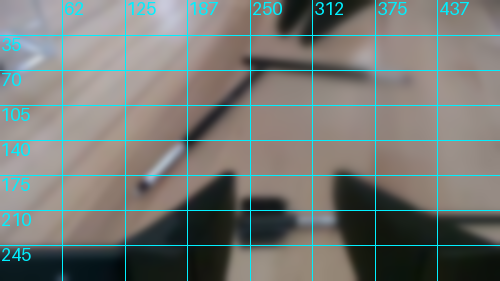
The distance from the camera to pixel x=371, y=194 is 84 millimeters.
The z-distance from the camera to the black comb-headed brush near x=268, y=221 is 158 millimeters.
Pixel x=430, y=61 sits 289 millimeters from the camera.
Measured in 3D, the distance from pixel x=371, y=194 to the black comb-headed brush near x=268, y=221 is 82 millimeters.
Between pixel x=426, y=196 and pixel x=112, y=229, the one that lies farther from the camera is pixel x=426, y=196.
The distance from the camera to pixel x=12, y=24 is 256 millimeters.
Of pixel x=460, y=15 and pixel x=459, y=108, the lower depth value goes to pixel x=459, y=108.
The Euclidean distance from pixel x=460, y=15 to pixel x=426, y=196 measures 313 millimeters.
